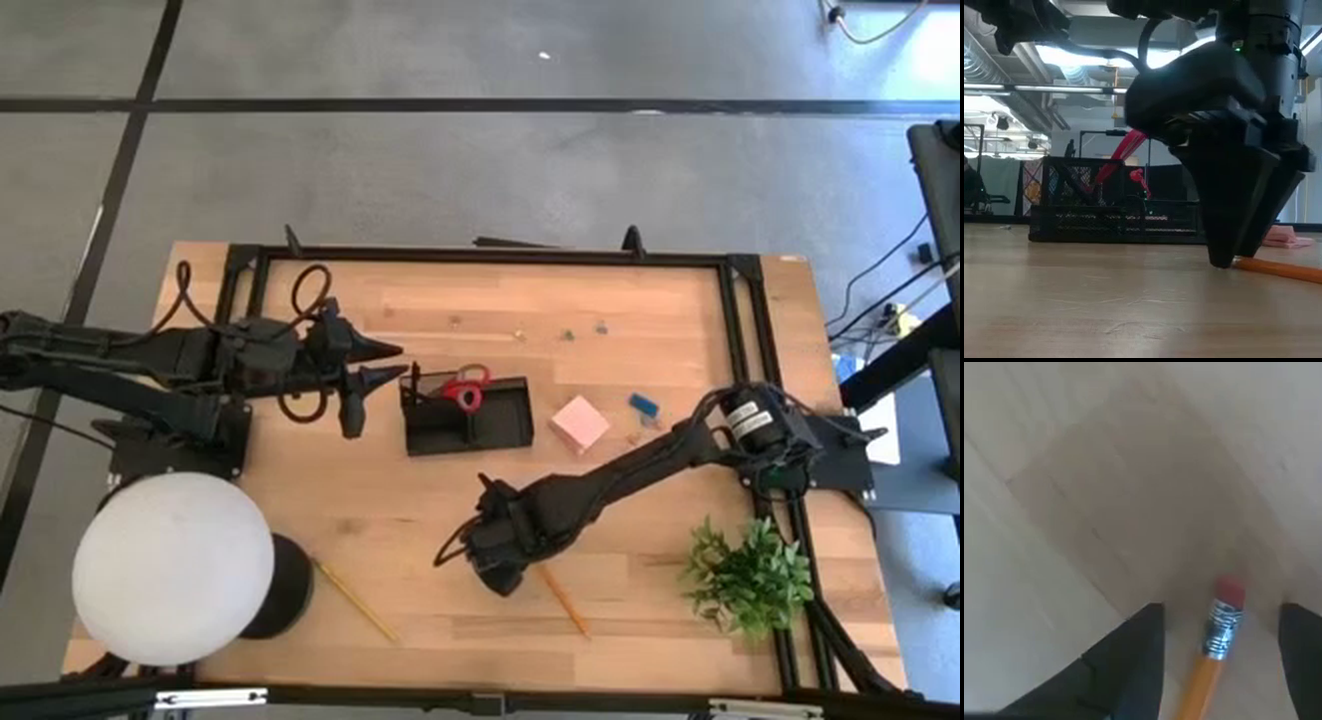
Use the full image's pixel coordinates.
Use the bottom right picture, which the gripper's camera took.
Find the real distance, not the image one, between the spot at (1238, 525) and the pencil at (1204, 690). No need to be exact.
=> Close to 5 centimeters.
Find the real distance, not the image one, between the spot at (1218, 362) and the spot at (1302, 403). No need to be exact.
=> Close to 2 centimeters.
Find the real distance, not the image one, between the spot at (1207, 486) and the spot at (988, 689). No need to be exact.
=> Close to 8 centimeters.
